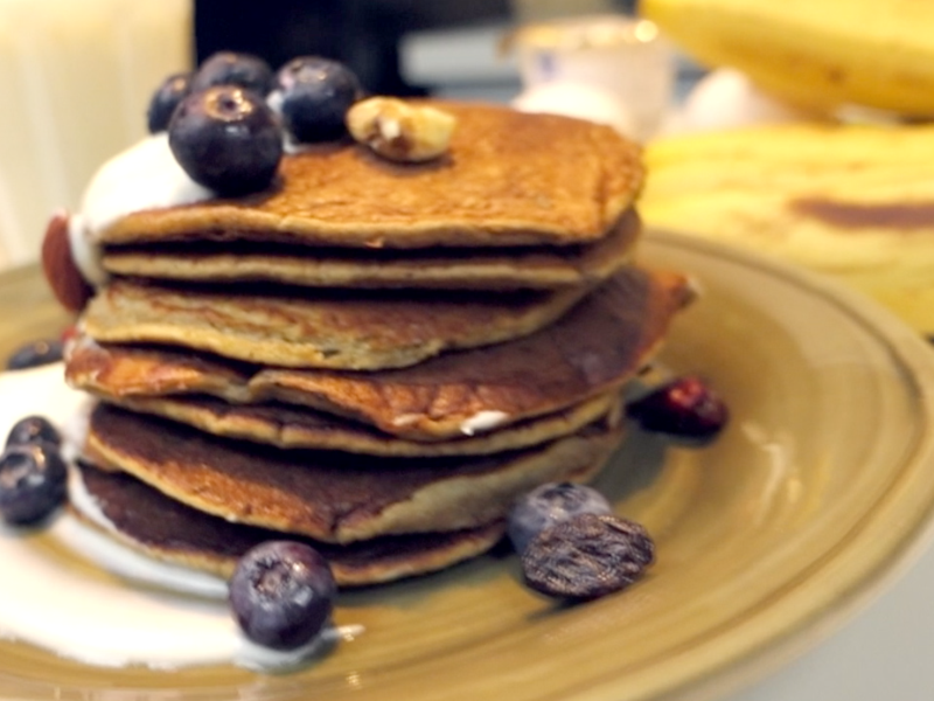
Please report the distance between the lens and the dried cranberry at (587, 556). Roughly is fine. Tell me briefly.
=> 19 centimeters.
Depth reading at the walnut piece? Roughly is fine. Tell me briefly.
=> Around 21 centimeters.
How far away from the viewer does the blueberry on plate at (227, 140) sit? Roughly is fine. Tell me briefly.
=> Somewhere near 20 centimeters.
